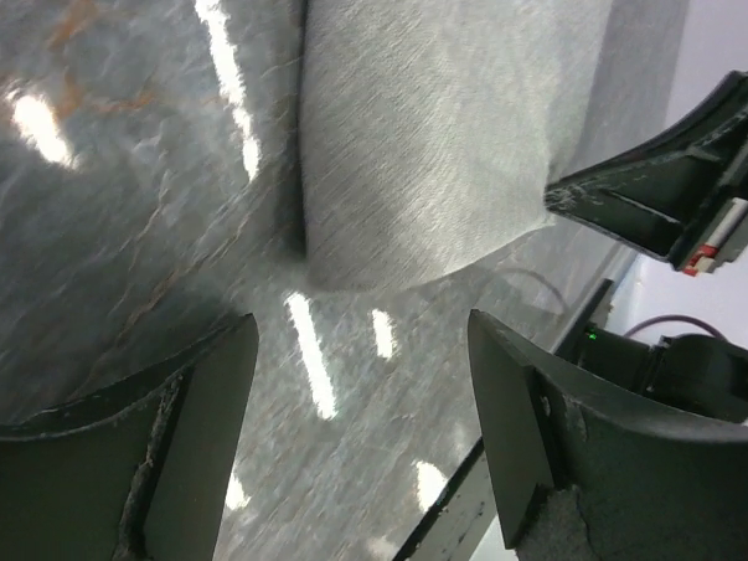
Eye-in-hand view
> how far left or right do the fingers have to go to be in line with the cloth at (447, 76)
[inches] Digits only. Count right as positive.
+1.2
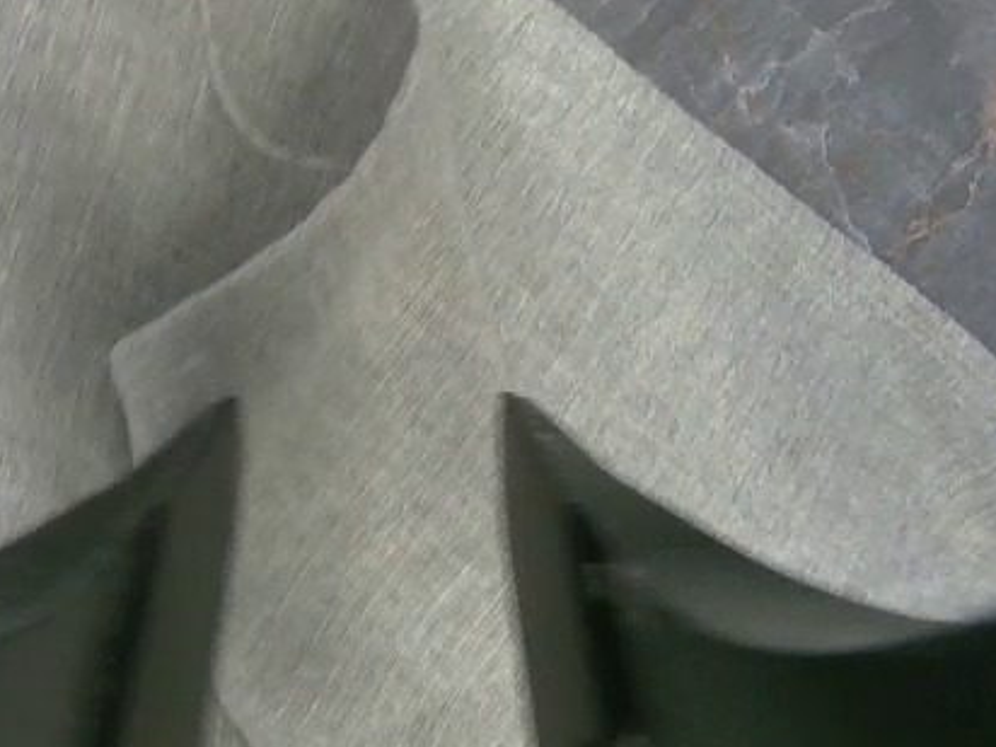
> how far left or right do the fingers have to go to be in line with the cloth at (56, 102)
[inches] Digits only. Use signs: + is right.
-2.4
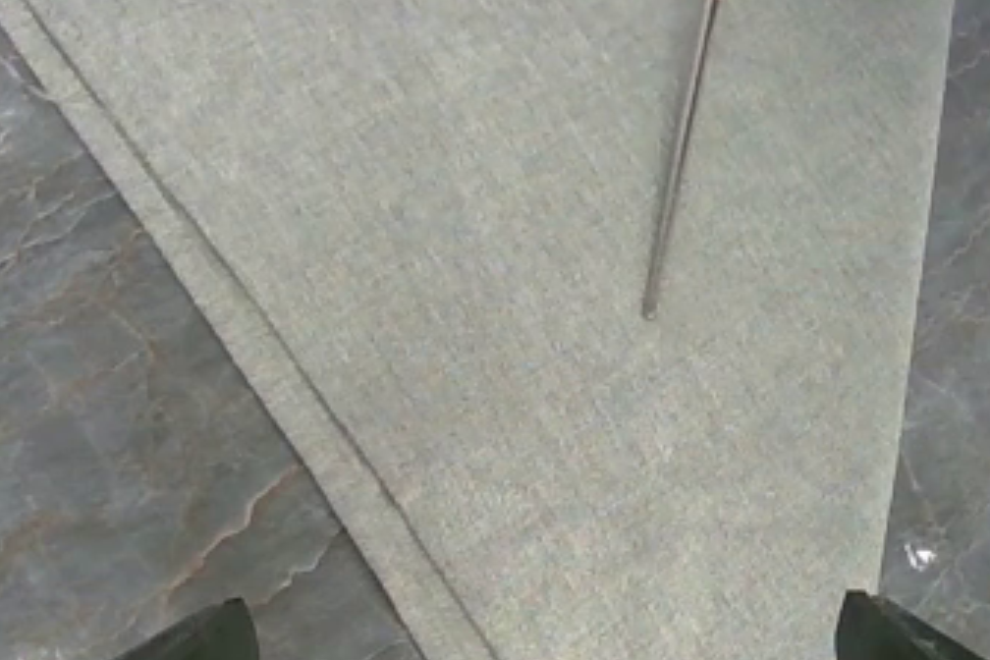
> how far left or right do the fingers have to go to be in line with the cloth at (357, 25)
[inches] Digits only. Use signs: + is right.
-2.2
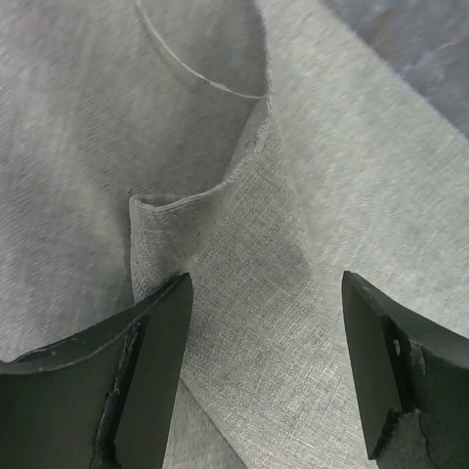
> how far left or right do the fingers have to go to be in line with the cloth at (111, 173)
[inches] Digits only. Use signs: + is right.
-2.2
